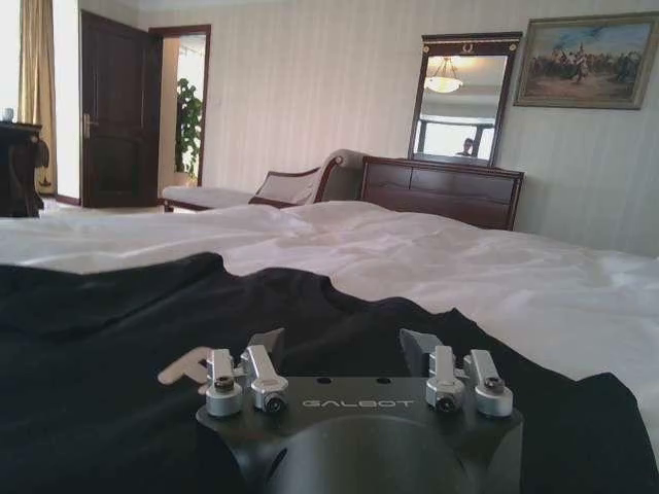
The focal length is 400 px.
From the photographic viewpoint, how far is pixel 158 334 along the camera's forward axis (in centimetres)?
32.3

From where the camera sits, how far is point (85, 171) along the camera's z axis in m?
4.181

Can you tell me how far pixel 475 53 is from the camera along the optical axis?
10.018ft

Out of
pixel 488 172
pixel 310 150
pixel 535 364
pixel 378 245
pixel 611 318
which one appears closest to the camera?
pixel 535 364

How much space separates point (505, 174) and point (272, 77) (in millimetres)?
2433

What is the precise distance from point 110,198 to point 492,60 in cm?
401.7

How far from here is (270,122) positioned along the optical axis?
13.181 feet

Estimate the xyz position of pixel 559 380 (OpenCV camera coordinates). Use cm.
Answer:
(19.4, 10.7, 33.2)

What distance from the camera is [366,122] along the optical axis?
3575mm

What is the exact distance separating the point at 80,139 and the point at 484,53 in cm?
386.1

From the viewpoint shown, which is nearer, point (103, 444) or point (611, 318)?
point (103, 444)

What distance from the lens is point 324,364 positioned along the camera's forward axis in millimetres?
307

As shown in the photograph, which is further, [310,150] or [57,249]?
[310,150]

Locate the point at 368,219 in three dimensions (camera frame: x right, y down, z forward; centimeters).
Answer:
(13.2, -9.7, 123.9)

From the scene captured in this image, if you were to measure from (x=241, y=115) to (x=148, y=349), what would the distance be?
165.16 inches

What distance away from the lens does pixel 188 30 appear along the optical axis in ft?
14.136

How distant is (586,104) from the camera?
282.2cm

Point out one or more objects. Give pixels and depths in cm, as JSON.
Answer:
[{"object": "T-shirt", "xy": [103, 361], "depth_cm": 28.3}]
